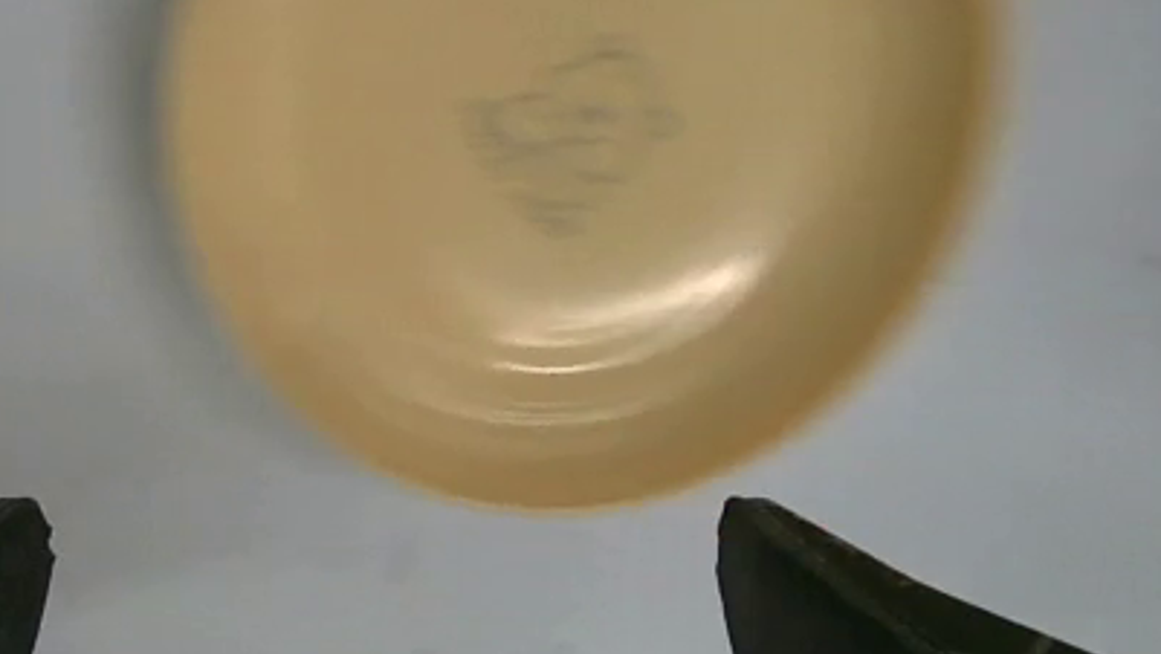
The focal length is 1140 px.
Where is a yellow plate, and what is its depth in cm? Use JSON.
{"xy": [580, 44], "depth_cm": 27.1}
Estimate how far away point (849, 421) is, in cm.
34.3
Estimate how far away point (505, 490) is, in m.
0.30
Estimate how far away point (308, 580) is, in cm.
33.4
